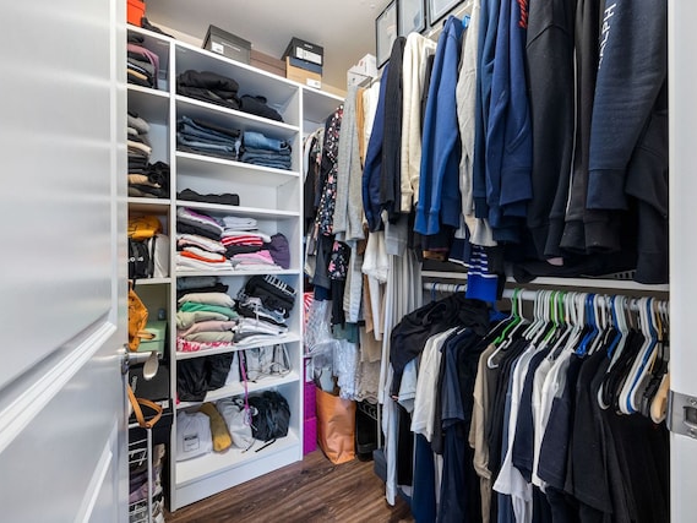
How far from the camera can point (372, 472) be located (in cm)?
164

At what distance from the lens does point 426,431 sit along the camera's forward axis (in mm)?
1083

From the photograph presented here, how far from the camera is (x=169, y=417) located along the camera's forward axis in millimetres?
1279

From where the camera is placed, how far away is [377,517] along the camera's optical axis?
1.35m

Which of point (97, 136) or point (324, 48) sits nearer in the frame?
point (97, 136)

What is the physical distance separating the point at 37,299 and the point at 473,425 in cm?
107

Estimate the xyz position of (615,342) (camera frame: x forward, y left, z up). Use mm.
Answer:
(810, -712, -215)

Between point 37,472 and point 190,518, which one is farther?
point 190,518

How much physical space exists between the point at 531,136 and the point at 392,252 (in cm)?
61

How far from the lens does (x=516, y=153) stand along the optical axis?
749mm

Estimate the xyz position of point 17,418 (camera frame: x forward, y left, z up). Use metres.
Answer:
(0.25, 0.27, -0.13)

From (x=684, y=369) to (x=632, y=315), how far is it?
54 cm

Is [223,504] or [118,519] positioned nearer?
[118,519]

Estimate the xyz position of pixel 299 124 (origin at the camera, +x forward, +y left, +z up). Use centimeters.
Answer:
(178, 29, 81)

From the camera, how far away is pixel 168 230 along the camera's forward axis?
1.55 metres

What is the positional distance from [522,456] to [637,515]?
222mm

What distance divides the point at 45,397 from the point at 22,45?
1.04 feet

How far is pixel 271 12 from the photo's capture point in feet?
5.53

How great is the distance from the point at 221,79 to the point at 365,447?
2.14 m

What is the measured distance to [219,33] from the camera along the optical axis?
62.9 inches

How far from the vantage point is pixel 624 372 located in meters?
0.73

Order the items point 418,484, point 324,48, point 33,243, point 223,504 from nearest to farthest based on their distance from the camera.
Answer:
point 33,243 → point 418,484 → point 223,504 → point 324,48

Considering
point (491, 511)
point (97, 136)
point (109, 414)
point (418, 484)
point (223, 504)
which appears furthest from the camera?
point (223, 504)
